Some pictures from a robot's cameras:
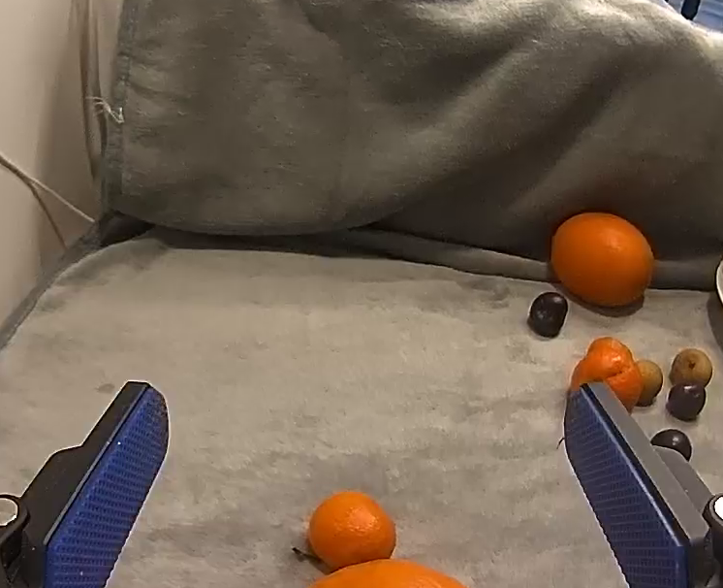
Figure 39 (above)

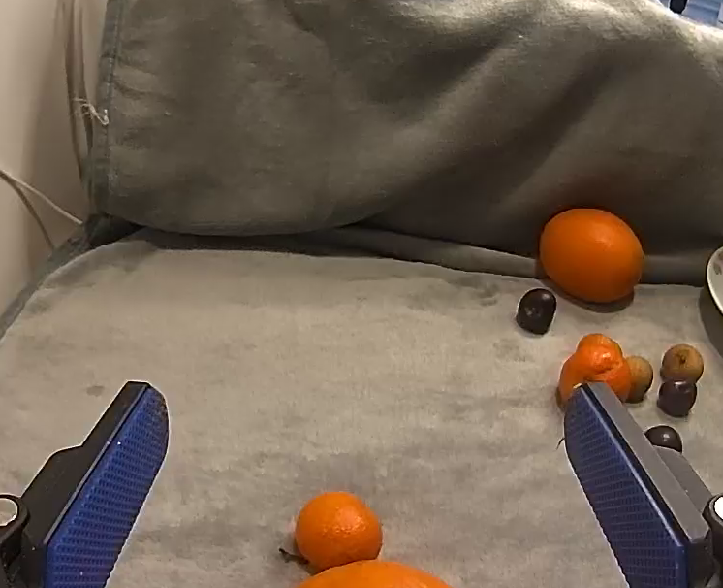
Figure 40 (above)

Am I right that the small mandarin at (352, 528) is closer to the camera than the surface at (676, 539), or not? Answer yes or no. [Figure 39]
No.
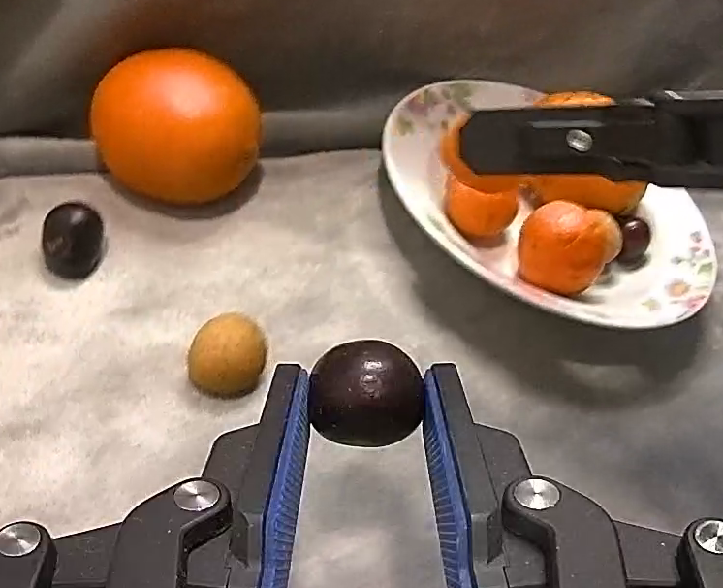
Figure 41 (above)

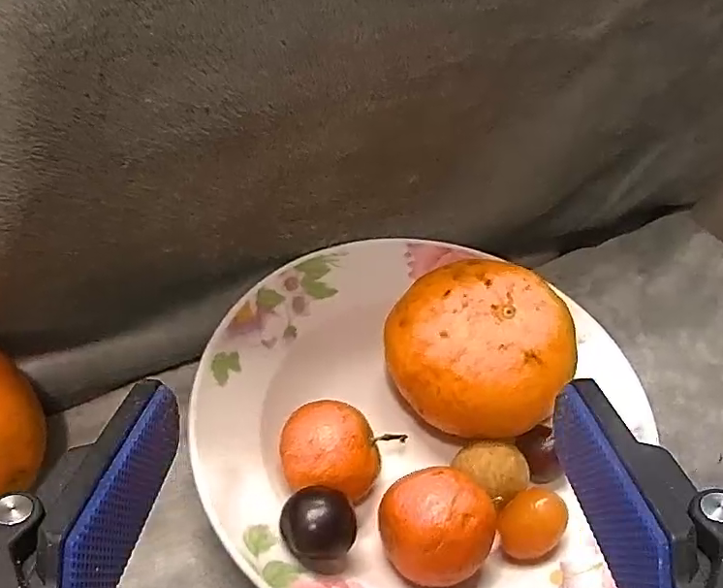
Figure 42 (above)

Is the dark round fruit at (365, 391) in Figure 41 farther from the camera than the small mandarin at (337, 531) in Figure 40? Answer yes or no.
No.
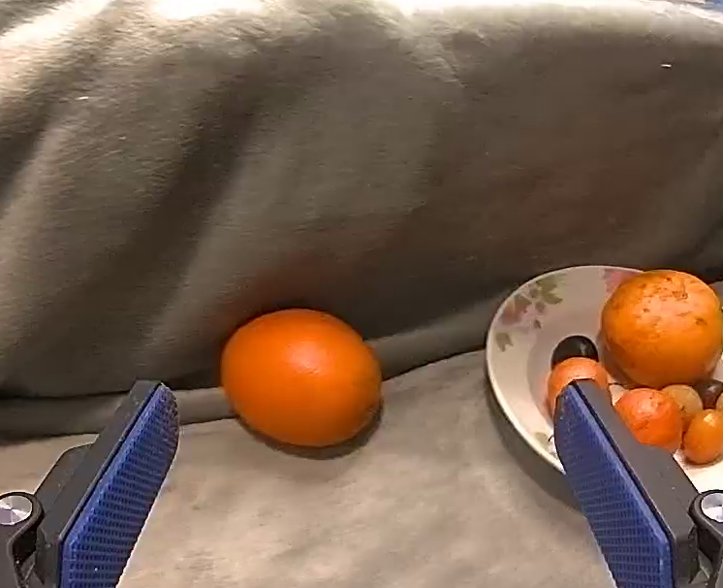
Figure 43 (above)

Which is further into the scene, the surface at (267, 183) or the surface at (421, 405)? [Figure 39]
The surface at (267, 183).
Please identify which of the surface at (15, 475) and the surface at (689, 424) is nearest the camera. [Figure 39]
The surface at (15, 475).
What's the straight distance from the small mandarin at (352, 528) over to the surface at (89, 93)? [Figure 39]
Roughly 35.0 cm.
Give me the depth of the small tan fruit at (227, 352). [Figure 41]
Roughly 18.5 cm.
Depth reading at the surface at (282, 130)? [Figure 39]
Roughly 37.9 cm.
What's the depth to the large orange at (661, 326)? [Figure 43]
Roughly 28.4 cm.
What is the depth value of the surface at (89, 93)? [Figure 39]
Roughly 39.0 cm.
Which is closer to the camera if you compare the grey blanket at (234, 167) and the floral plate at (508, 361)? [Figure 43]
The grey blanket.
